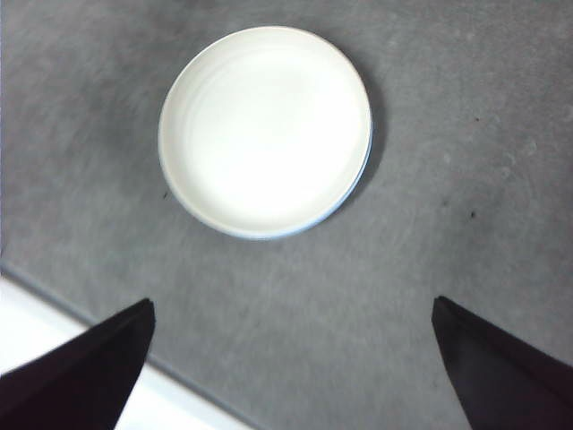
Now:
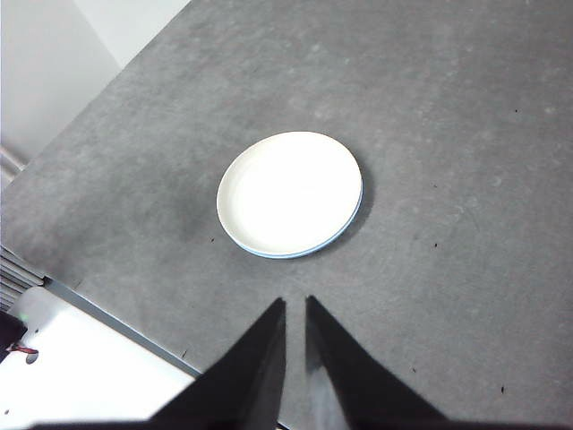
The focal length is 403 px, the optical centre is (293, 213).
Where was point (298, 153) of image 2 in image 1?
[274, 60]
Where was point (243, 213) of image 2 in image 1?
[203, 160]
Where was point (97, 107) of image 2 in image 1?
out of view
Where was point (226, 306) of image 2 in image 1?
[194, 292]
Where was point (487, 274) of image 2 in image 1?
[540, 261]
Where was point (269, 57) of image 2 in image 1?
out of view
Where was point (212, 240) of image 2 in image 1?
[164, 196]
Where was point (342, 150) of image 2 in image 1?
[341, 59]
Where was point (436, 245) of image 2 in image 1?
[473, 214]
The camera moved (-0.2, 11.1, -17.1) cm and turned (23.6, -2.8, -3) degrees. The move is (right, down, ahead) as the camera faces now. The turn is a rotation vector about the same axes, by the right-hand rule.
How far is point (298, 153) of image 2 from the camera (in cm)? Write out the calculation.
In image 1: (274, 60)
Lens distortion: small
With the camera's turn undone = (274, 60) rotated by (-23.6, 2.8, 3) degrees = (298, 233)
Disparity in y = 233 - 153 = 80 px
Pixels from centre = 233 - 213 = 20 px
Depth = (focal length × move down - pixels from centre × move ahead) / disparity = (403 × 11.1 - 20 × (-17.1)) / 80 = (4473.3 - (-342)) / 80 = 4815.3 / 80 = 60.2 cm
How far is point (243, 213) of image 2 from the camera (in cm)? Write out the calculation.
In image 1: (203, 160)
Lens distortion: small
With the camera's turn undone = (203, 160) rotated by (-23.6, 2.8, 3) degrees = (220, 325)
Disparity in y = 325 - 213 = 112 px
Pixels from centre = 325 - 213 = 112 px
Depth = (focal length × move down - pixels from centre × move ahead) / disparity = (403 × 11.1 - 112 × (-17.1)) / 112 = (4473.3 - (-1915.2)) / 112 = 6388.5 / 112 = 57.0 cm
